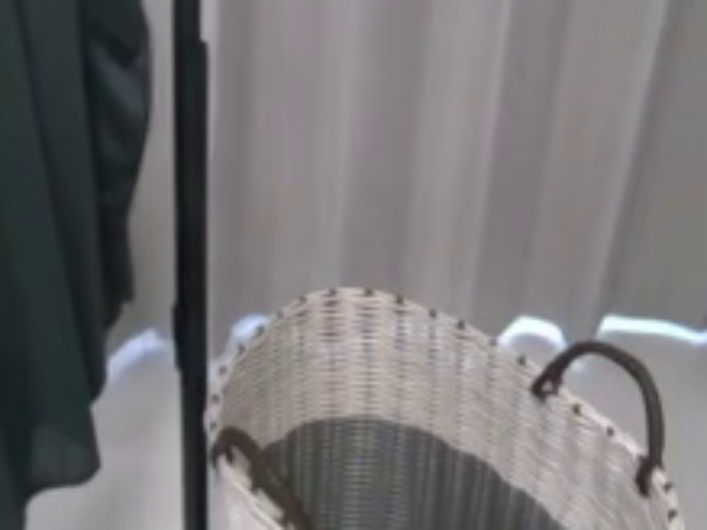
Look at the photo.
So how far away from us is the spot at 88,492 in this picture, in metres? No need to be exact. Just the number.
1.4

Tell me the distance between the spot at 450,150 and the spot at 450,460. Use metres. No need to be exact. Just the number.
0.6

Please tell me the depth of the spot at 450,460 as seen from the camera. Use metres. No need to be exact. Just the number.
1.1

